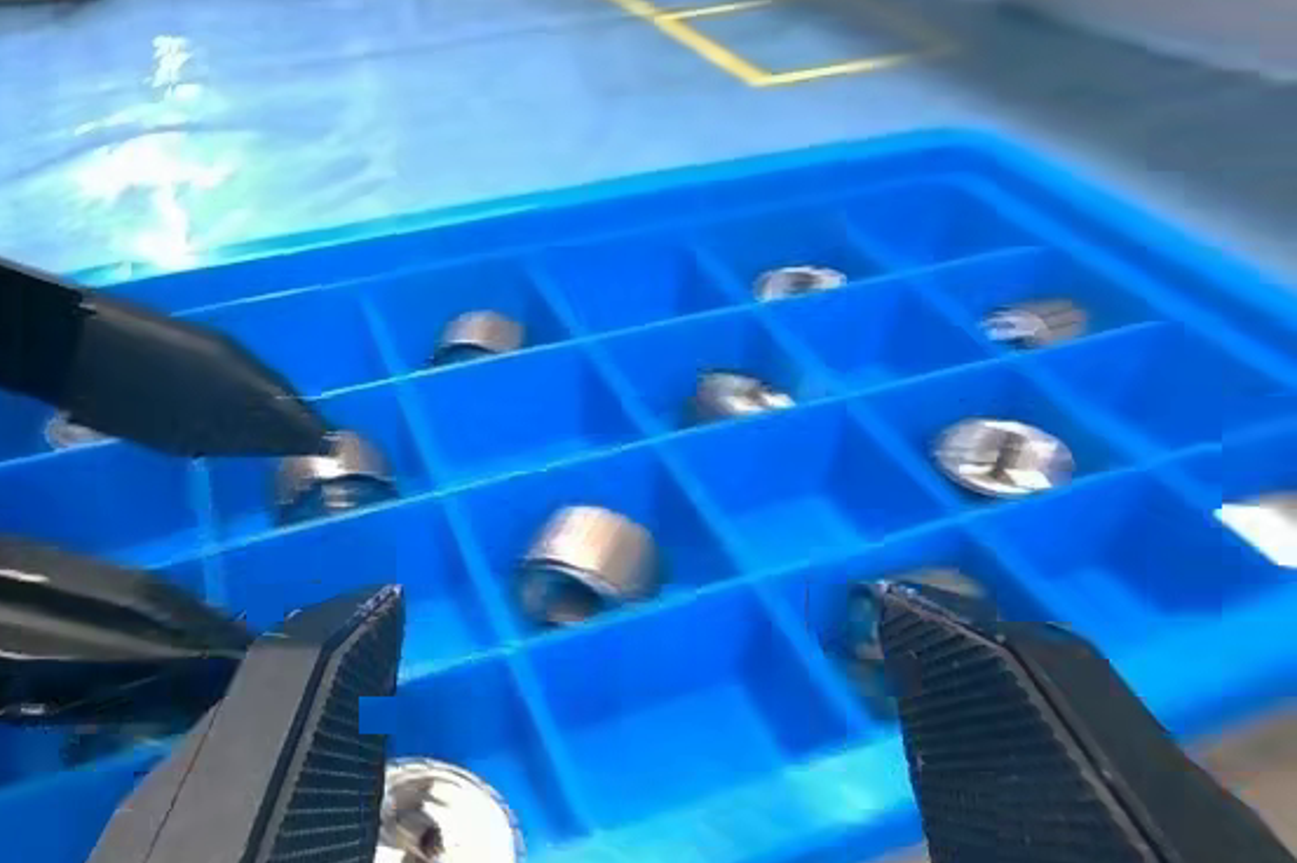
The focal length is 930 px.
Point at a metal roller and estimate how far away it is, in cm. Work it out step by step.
Position in the image: (589, 566)
Edges: (521, 566), (657, 566)
Size in pixels = 657 - 521 = 136 px
Real size ~ 3.3 cm
Depth = focal length * real size / size in pixels = 930 * 3.3 / 136 = 22.6 cm
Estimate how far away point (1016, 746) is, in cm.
7.6
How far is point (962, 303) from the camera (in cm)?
28.5
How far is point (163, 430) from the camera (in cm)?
18.5
